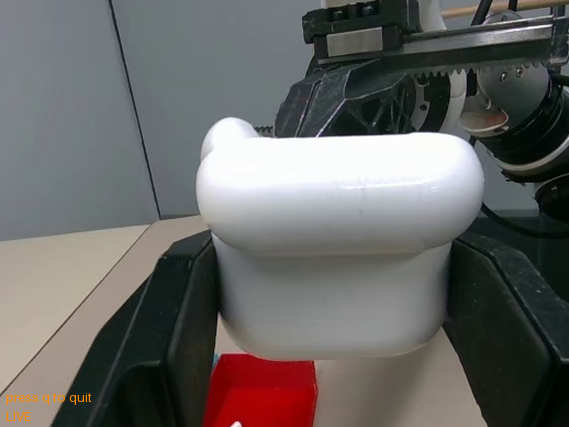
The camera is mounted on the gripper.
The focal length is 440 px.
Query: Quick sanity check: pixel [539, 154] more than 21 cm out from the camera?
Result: yes
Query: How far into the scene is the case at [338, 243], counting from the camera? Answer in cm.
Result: 7.5
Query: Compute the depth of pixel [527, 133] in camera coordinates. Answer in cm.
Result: 27.4
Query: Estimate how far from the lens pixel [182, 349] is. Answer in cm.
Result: 6.5
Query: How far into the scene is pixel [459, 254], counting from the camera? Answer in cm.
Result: 8.6
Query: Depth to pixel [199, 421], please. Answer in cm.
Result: 7.4
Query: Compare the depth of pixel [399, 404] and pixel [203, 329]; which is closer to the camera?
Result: pixel [203, 329]
